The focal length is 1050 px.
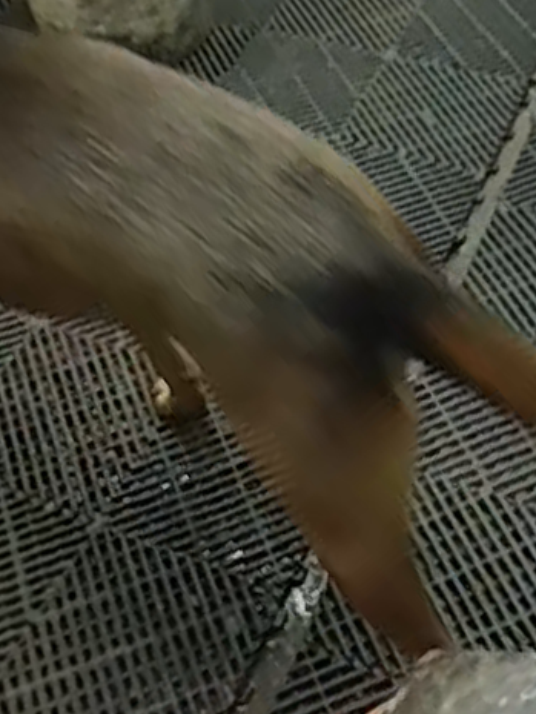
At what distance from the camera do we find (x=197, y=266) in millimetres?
591

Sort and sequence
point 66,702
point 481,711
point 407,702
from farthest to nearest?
1. point 66,702
2. point 407,702
3. point 481,711

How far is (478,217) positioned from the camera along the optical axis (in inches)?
49.00

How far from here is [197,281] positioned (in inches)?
23.41

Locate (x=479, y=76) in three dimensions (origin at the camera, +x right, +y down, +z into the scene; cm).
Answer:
(29.0, -38.5, 142.2)

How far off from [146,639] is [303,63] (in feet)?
2.739

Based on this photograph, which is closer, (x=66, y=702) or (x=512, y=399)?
(x=512, y=399)

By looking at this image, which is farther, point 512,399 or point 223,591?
point 223,591

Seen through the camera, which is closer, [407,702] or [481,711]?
[481,711]

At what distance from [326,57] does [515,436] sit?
26.26 inches

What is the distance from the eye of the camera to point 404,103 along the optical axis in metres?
1.399

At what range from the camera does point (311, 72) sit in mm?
1429

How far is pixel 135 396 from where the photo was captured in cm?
113.4

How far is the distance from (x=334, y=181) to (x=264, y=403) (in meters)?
0.138

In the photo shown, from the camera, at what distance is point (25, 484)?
3.519 feet

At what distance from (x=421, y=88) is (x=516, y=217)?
0.278 meters

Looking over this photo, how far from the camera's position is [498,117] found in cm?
137.2

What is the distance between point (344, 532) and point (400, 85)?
0.890m

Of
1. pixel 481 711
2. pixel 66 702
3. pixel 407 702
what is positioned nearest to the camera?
pixel 481 711

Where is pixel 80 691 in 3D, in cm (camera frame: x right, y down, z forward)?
(-16.1, 28.9, 92.7)

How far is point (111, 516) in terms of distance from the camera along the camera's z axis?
3.423 ft

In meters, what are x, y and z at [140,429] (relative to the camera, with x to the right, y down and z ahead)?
(-0.132, 0.075, 1.109)

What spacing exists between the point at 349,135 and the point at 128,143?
778 millimetres
